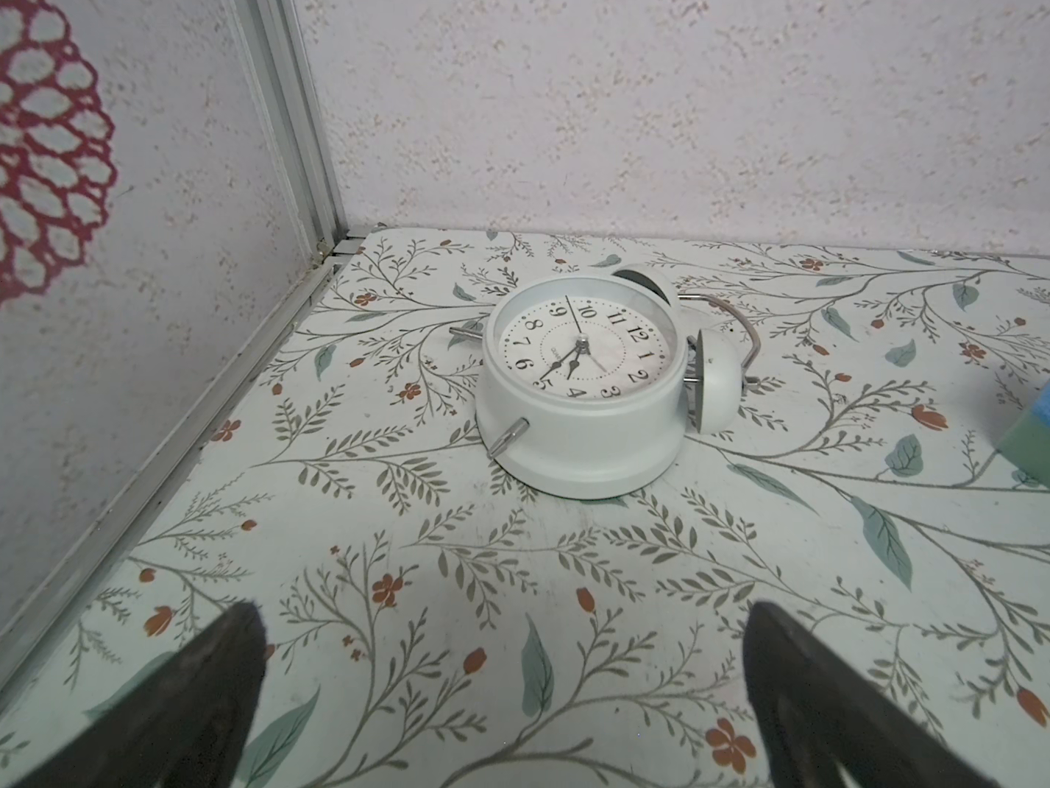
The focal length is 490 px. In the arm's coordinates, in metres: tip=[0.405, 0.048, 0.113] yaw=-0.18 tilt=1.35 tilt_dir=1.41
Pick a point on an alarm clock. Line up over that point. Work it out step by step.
Alarm clock: pixel (585, 400)
Going straight down, the gripper lands at: (522, 787)
Gap right in the picture: about 0.033 m
Gap up in the picture: about 0.112 m
Picture right, in the arm's axes = (cos(yaw), sin(yaw)) = (cos(-0.18), sin(-0.18)) = (0.984, -0.179)
Picture up, in the arm's axes = (-sin(yaw), cos(yaw)) = (0.179, 0.984)
Move = gap right * picture right + gap up * picture up = 0.033 * (0.984, -0.179) + 0.112 * (0.179, 0.984) = (0.053, 0.104) m
Target = tip + move = (0.405, 0.048) + (0.053, 0.104) = (0.458, 0.152) m
Distance to move = sqrt(0.053^2 + 0.104^2) = 0.117 m
Lined up before the move (within 0.02 m)? 0.117 >= 0.02, so no
